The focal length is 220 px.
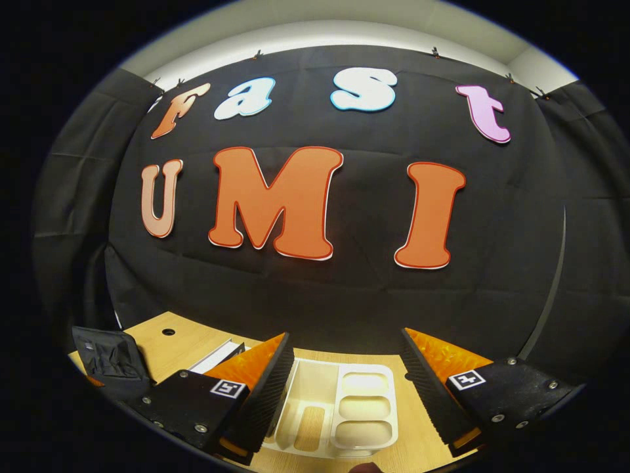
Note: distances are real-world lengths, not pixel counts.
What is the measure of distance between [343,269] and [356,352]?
35.4 centimetres

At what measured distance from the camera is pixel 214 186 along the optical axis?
55.2 centimetres

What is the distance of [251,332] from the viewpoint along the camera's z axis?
0.651 metres

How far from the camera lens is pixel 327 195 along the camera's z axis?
0.504 m

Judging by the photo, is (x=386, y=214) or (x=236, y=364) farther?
(x=386, y=214)

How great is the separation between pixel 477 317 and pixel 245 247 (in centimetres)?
78.8

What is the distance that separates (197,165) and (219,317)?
23.42 inches

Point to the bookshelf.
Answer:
(368, 407)

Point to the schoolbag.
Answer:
(109, 361)

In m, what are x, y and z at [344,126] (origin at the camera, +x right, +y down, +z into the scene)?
(0.071, -0.329, 0.479)

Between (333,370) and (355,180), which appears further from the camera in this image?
(355,180)

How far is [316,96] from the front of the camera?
0.495 meters

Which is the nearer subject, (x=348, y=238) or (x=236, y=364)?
(x=236, y=364)

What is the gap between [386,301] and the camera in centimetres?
53.8

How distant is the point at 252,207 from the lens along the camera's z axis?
1.776 ft

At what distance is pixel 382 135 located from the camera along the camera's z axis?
0.464 m

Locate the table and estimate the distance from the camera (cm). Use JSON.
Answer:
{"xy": [178, 338], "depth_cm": 55.5}

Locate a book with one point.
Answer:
[217, 355]

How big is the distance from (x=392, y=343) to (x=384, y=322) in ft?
0.382

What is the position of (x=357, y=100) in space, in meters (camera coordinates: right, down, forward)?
(0.110, -0.446, 0.474)

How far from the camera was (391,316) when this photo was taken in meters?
0.546
